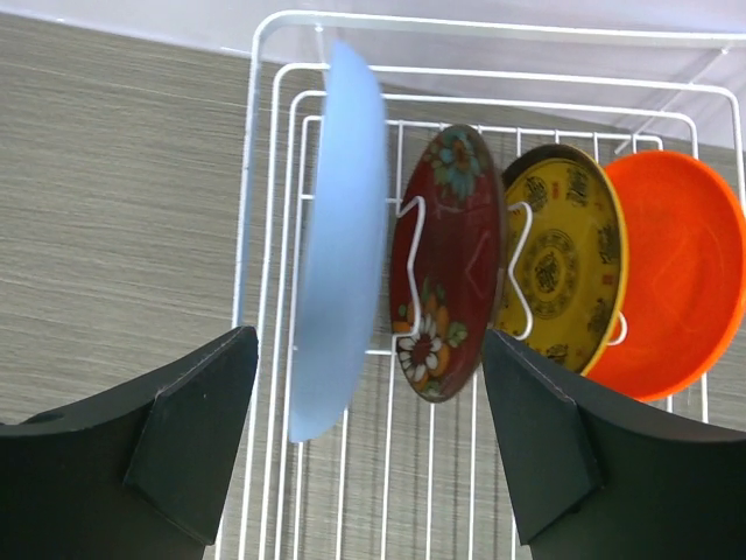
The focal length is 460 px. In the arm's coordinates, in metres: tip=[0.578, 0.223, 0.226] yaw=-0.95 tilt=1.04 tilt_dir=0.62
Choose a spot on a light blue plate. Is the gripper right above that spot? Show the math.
Light blue plate: pixel (343, 261)
Spot straight below the gripper: (366, 337)
Offset right in the picture ≈ -0.008 m
Offset up in the picture ≈ 0.024 m
Picture right, in the arm's axes = (cos(yaw), sin(yaw)) = (cos(-0.95), sin(-0.95)) = (0.582, -0.813)
Picture up, in the arm's axes = (-sin(yaw), cos(yaw)) = (0.813, 0.582)
Move = offset right · picture right + offset up · picture up = -0.008 · (0.582, -0.813) + 0.024 · (0.813, 0.582) = (0.015, 0.020) m
Goal = tip + move = (0.578, 0.223) + (0.015, 0.020) = (0.593, 0.243) m
Distance to move = √(0.015² + 0.020²) = 0.025 m
Lined up (within 0.02 m)? 0.025 ≥ 0.02, so no
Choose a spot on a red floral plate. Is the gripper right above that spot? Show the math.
Red floral plate: pixel (462, 251)
Spot straight below the gripper: (366, 337)
Offset right in the picture ≈ 0.048 m
Offset up in the picture ≈ 0.045 m
Picture right, in the arm's axes = (cos(yaw), sin(yaw)) = (cos(-0.95), sin(-0.95)) = (0.582, -0.813)
Picture up, in the arm's axes = (-sin(yaw), cos(yaw)) = (0.813, 0.582)
Move = offset right · picture right + offset up · picture up = 0.048 · (0.582, -0.813) + 0.045 · (0.813, 0.582) = (0.065, -0.013) m
Goal = tip + move = (0.578, 0.223) + (0.065, -0.013) = (0.643, 0.210) m
Distance to move = √(0.065² + (-0.013)²) = 0.066 m
Lined up (within 0.02 m)? 0.066 ≥ 0.02, so no
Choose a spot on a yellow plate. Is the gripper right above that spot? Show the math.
Yellow plate: pixel (571, 268)
Spot straight below the gripper: (366, 337)
Offset right in the picture ≈ 0.110 m
Offset up in the picture ≈ 0.039 m
Picture right, in the arm's axes = (cos(yaw), sin(yaw)) = (cos(-0.95), sin(-0.95)) = (0.582, -0.813)
Picture up, in the arm's axes = (-sin(yaw), cos(yaw)) = (0.813, 0.582)
Move = offset right · picture right + offset up · picture up = 0.110 · (0.582, -0.813) + 0.039 · (0.813, 0.582) = (0.096, -0.067) m
Goal = tip + move = (0.578, 0.223) + (0.096, -0.067) = (0.674, 0.156) m
Distance to move = √(0.096² + (-0.067)²) = 0.117 m
Lined up (within 0.02 m)? 0.117 ≥ 0.02, so no
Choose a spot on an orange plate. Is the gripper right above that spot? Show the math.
Orange plate: pixel (684, 302)
Spot straight below the gripper: (366, 337)
Offset right in the picture ≈ 0.164 m
Offset up in the picture ≈ 0.021 m
Picture right, in the arm's axes = (cos(yaw), sin(yaw)) = (cos(-0.95), sin(-0.95)) = (0.582, -0.813)
Picture up, in the arm's axes = (-sin(yaw), cos(yaw)) = (0.813, 0.582)
Move = offset right · picture right + offset up · picture up = 0.164 · (0.582, -0.813) + 0.021 · (0.813, 0.582) = (0.113, -0.121) m
Goal = tip + move = (0.578, 0.223) + (0.113, -0.121) = (0.691, 0.102) m
Distance to move = √(0.113² + (-0.121)²) = 0.166 m
Lined up (within 0.02 m)? 0.166 ≥ 0.02, so no
